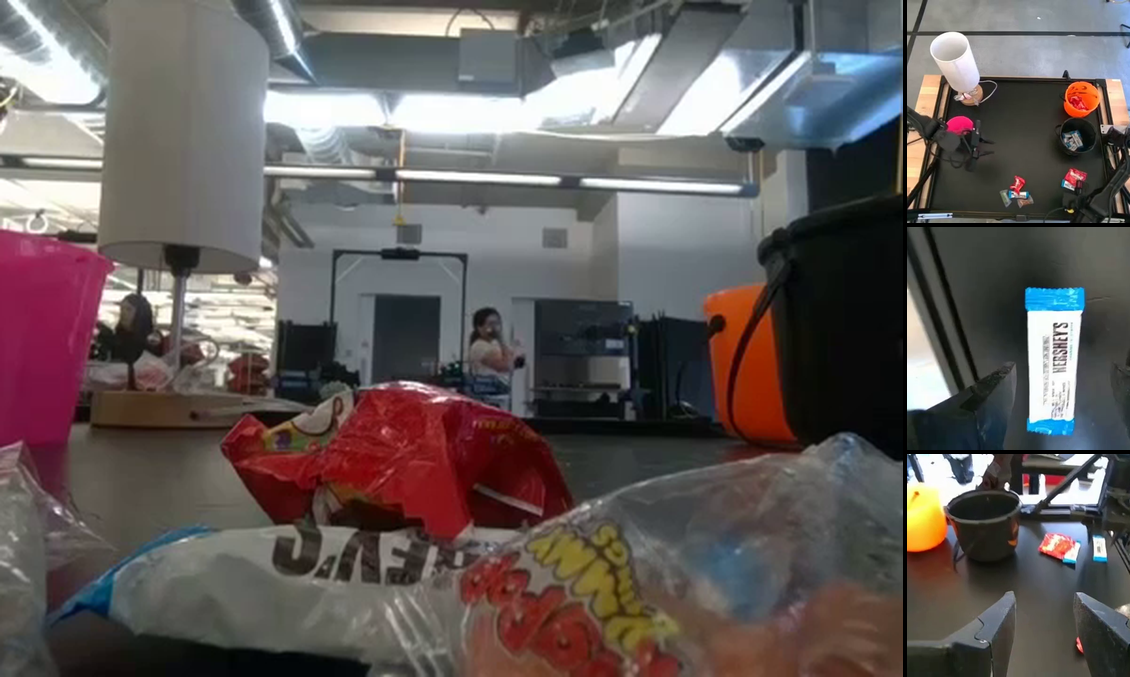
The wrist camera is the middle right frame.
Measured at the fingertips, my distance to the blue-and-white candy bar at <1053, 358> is 0.009 m.
